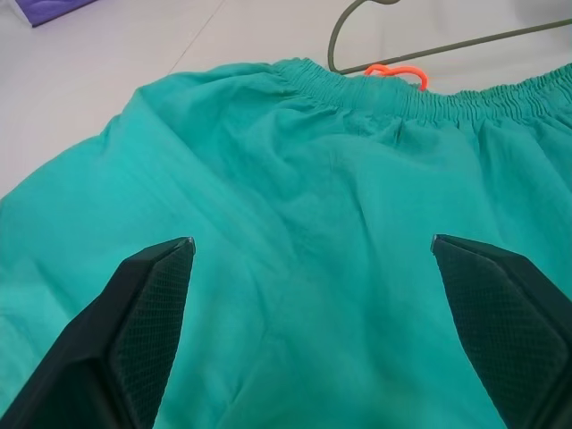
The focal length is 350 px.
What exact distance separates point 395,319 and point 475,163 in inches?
4.18

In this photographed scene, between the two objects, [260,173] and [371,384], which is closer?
[371,384]

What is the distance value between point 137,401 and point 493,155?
0.204m

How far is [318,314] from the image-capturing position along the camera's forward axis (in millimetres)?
149

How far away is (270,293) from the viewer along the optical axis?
0.522 feet

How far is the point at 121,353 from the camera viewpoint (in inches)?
2.38

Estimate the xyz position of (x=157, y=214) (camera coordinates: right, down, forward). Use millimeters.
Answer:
(-71, -1, 198)

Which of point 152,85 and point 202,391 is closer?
point 202,391

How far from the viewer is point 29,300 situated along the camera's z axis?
17.6 cm

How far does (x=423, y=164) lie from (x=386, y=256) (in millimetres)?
66

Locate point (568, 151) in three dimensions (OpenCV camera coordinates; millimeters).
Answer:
(152, -35, 186)

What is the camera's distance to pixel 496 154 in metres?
0.194

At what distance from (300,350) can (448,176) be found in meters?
0.117

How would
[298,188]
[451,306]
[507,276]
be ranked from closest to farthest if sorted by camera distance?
1. [507,276]
2. [451,306]
3. [298,188]

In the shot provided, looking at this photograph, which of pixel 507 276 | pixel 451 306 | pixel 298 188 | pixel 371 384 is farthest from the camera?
pixel 298 188

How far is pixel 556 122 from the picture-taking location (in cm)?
20.1

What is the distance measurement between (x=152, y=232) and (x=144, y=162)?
51 mm

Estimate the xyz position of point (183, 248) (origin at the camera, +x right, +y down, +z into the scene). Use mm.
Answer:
(-28, 8, 98)

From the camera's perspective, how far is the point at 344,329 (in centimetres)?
14.4

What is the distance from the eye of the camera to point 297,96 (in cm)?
24.7

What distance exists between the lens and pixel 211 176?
203 millimetres

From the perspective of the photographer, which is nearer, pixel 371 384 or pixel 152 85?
pixel 371 384

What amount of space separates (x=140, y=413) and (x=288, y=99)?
0.215 meters
